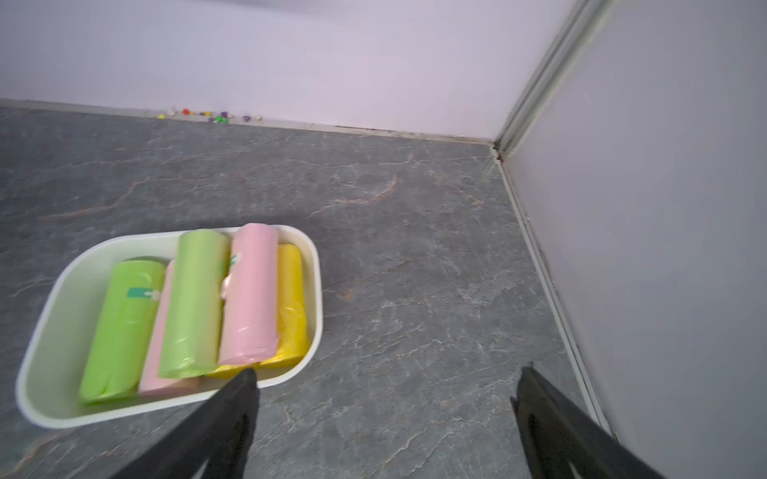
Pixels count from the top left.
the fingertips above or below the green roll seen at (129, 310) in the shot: below
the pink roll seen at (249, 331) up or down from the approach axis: down
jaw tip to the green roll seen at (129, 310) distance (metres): 0.321
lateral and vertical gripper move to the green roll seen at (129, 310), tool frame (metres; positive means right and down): (-0.265, 0.101)
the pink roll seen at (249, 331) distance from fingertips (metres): 0.201
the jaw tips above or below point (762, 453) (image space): above
